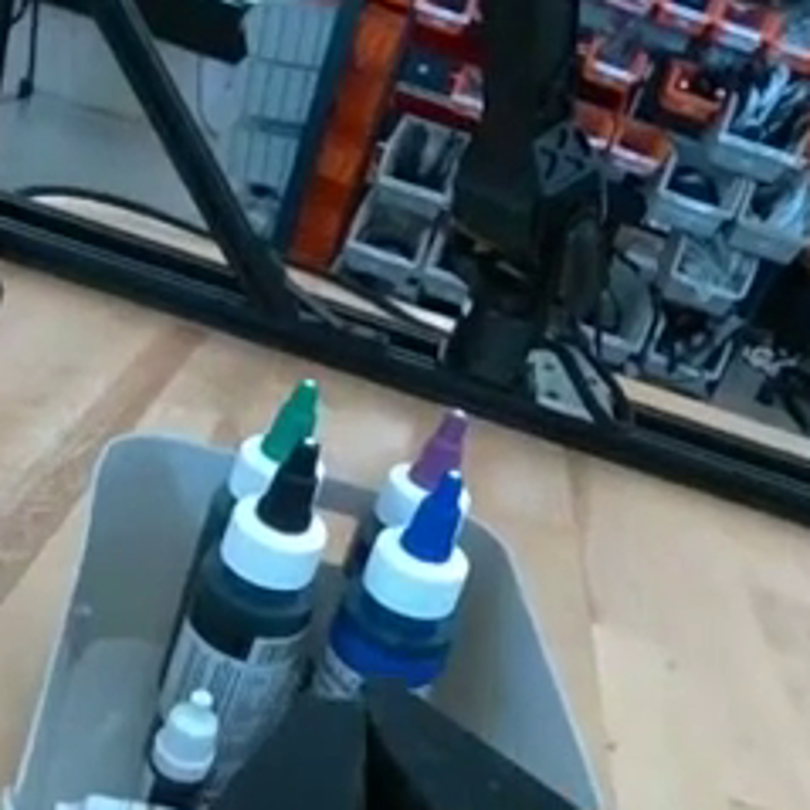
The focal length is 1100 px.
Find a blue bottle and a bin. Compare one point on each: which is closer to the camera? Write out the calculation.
Blue bottle: at (391, 635), depth ≈ 30.4 cm
Bin: at (157, 476), depth ≈ 36.6 cm
Depths: 30.4 < 36.6
Closer: blue bottle
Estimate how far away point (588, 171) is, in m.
0.63
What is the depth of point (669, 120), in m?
2.02
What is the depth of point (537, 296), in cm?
66.1
